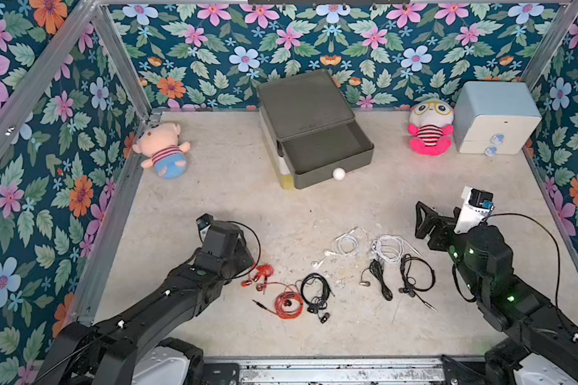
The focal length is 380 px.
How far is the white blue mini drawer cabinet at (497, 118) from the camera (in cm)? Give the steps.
Edges: (497, 83), (497, 154)
Physical span ≈ 20.0 cm
Span in pixels = 154 - 83 = 71 px
Depth = focal length * physical span / span in pixels = 380 * 20.0 / 71 = 107.0 cm
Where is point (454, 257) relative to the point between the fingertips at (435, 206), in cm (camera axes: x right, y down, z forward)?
-0.6, 7.5, -12.1
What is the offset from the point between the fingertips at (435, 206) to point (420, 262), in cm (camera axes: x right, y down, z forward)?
-1.0, 14.5, 8.3
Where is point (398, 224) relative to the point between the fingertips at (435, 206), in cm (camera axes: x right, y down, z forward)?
-4.5, 7.1, 15.2
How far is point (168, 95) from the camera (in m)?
1.22
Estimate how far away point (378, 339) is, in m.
0.81
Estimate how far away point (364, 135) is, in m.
0.90
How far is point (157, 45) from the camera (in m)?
1.07
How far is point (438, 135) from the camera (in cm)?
108.7
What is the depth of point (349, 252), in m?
0.92
